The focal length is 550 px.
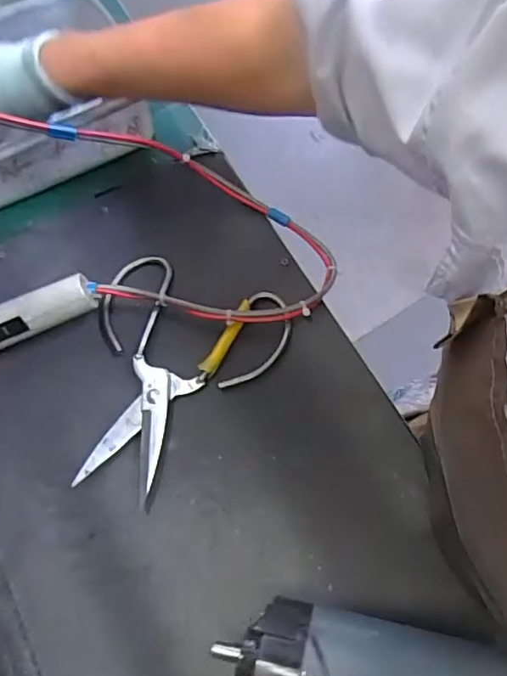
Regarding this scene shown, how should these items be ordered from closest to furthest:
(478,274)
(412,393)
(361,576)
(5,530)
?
1. (478,274)
2. (361,576)
3. (5,530)
4. (412,393)

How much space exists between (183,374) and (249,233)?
15.1 cm

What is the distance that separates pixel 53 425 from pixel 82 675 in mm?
178

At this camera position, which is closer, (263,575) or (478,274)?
(478,274)

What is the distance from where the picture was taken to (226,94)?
0.42m

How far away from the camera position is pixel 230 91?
418mm

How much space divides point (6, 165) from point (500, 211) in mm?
423

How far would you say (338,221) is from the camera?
1415mm

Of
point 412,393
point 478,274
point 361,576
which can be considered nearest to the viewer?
point 478,274

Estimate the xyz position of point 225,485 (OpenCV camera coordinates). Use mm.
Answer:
(-17, 110, 417)

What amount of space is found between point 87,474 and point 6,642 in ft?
0.39

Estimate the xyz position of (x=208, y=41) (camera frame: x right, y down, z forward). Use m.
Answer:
(-0.027, -0.199, 0.380)

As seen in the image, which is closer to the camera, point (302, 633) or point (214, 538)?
point (302, 633)

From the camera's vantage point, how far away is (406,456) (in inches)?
16.06

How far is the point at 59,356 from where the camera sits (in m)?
0.48

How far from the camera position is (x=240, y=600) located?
1.273 feet

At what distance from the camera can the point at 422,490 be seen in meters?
0.40

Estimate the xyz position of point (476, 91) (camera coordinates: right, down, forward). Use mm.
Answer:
(92, -100, 214)

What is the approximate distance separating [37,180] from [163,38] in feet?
0.68

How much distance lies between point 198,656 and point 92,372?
0.743ft

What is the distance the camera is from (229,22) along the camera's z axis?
0.37 metres

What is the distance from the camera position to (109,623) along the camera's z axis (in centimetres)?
39.2

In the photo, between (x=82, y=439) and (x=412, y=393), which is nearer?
(x=82, y=439)
